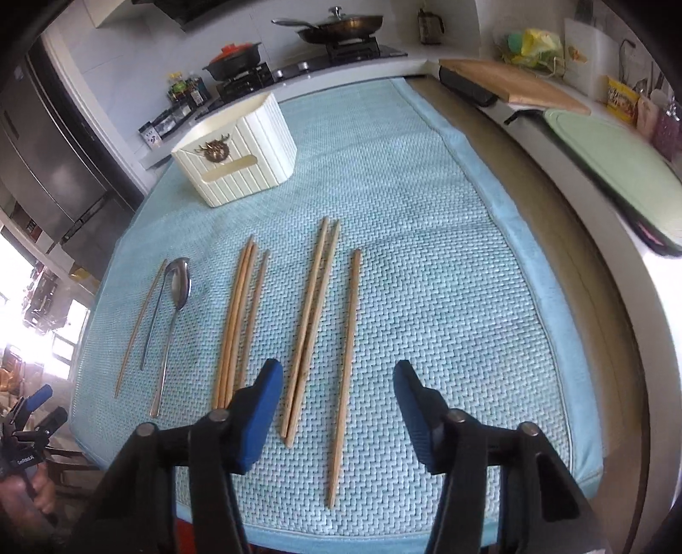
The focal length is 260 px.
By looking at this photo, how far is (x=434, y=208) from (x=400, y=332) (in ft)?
0.502

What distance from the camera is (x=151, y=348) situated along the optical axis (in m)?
0.278

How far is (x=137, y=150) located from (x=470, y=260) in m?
1.133

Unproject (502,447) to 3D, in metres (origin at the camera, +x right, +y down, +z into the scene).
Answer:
(0.054, 0.050, 0.062)

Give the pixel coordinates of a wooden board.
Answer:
(511, 81)

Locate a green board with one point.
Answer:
[614, 170]

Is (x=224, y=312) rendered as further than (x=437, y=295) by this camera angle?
Yes

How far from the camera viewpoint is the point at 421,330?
0.683 ft

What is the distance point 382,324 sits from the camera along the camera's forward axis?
0.720 feet

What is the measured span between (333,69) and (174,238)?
671mm

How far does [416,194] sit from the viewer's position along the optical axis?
11.33 inches

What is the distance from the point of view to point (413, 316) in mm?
217

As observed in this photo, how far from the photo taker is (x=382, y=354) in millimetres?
207

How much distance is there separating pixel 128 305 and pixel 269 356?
317 mm

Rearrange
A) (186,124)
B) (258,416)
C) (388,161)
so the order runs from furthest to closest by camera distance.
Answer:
(186,124), (388,161), (258,416)

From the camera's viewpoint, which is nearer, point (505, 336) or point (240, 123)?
point (505, 336)

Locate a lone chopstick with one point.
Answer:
(350, 341)

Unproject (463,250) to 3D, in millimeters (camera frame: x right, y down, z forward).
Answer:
(123, -43, 233)

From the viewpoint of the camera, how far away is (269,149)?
34.4cm

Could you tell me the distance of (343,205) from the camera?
12.15 inches
